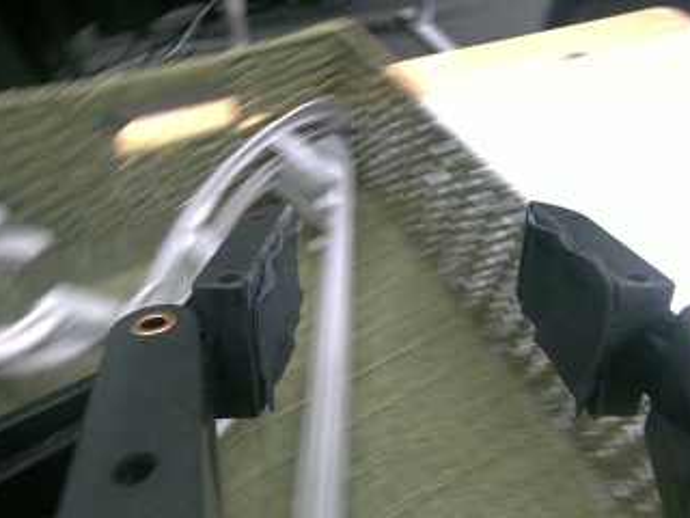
1. How far is the spot at (257,424) from where the picture was taken? A rough figure will do.
I'd estimate 27 centimeters.
2. 20 centimeters — is the spot at (389,214) closer than that to the camera? True or false?
False.
3. How far is the spot at (37,264) located from the spot at (257,424)? A rough figure will do.
Best guess: 20 centimeters.
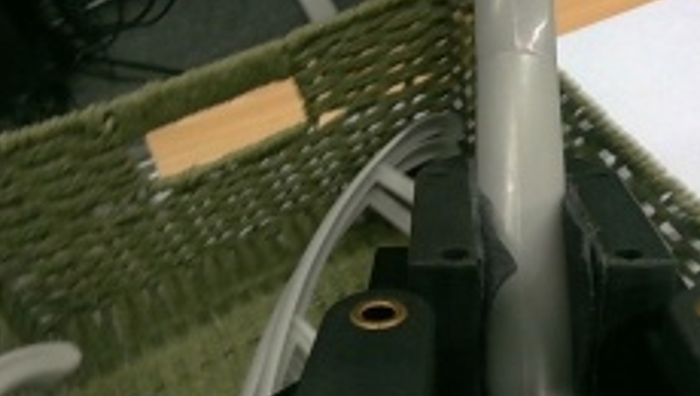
4. How far is the spot at (342,367) from where the picture was taken? A rough figure will do.
I'd estimate 7 centimeters.
5. 50 centimeters — is the spot at (448,47) closer than that to the camera? True or false?
True.
6. How far is the spot at (156,388) located from the spot at (448,47)? A rough figure will do.
Best guess: 23 centimeters.
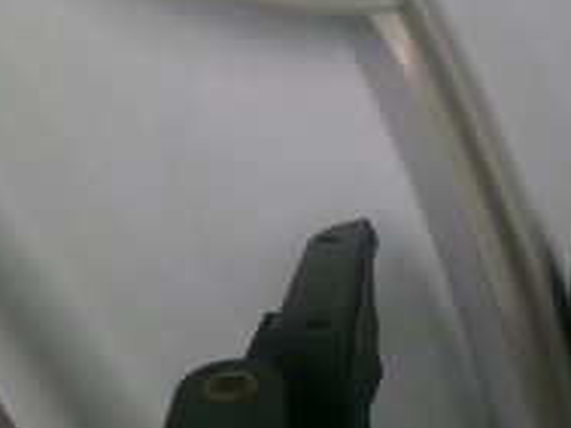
7. How far is the spot at (511,374) from where the picture was taken? A rough figure will do.
I'd estimate 10 centimeters.
8. 22 centimeters — is the spot at (457,116) closer than that to the camera? True or false?
True.
9. How far is the spot at (511,374) located from the spot at (95,183)? A rough figure will do.
Best guess: 8 centimeters.
